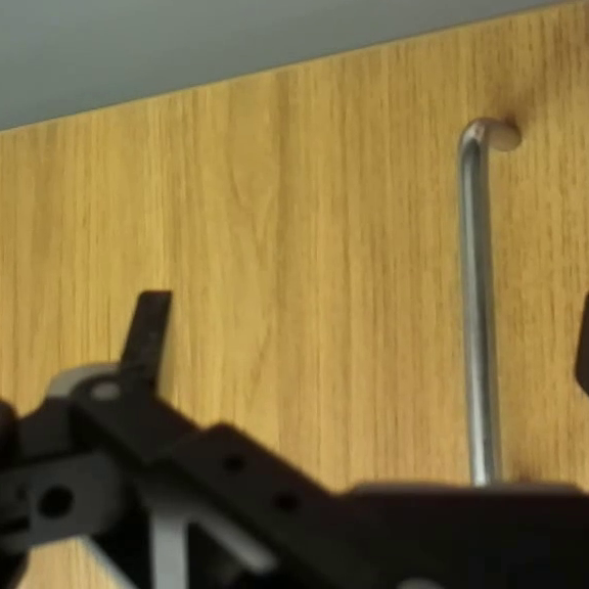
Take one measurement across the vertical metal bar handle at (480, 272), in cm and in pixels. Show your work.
Real size ≈ 9.2 cm
Edges: (469, 463), (490, 119)
Apparent size = √((490 − 469)² + (463 − 119)²) = 345 px
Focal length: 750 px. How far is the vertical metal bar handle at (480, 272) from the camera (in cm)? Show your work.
Depth = focal length × real size ÷ apparent size = 750 × 9.2 ÷ 345 = 20.0 cm
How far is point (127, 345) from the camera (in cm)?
13.1
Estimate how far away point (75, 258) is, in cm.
34.5
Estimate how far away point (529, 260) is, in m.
0.219
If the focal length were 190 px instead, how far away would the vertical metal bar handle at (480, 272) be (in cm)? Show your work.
Depth = focal length × real size ÷ apparent size = 190 × 9.2 ÷ 345 = 5.1 cm
